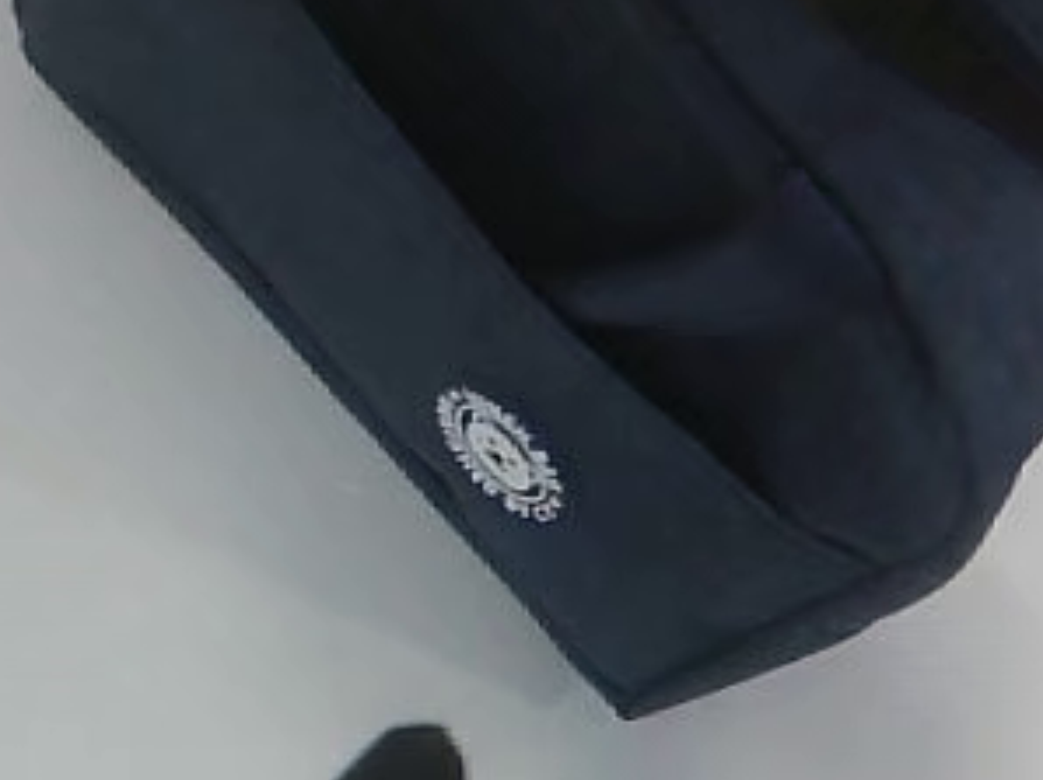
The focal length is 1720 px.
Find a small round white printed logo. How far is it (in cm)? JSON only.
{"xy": [498, 459], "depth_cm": 35.2}
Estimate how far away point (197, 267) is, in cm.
40.6
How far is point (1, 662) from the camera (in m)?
0.37
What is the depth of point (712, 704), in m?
0.43
